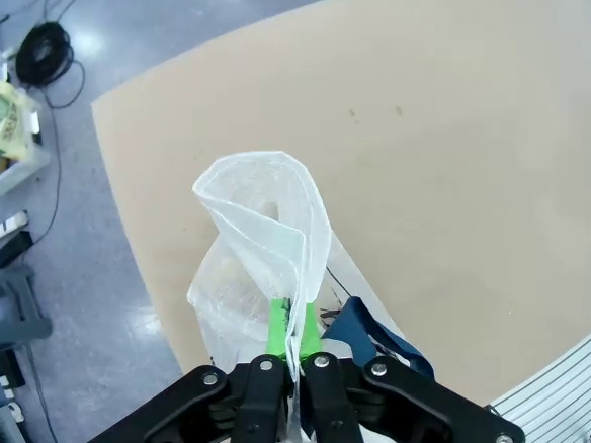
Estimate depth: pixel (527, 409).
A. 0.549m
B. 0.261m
A
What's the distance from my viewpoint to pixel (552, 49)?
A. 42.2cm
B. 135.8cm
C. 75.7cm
A
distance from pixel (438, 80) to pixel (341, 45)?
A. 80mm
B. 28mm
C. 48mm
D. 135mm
D
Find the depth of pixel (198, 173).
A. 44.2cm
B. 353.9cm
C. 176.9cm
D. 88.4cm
A
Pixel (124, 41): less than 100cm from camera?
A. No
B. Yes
A
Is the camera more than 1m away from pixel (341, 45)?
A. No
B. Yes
A
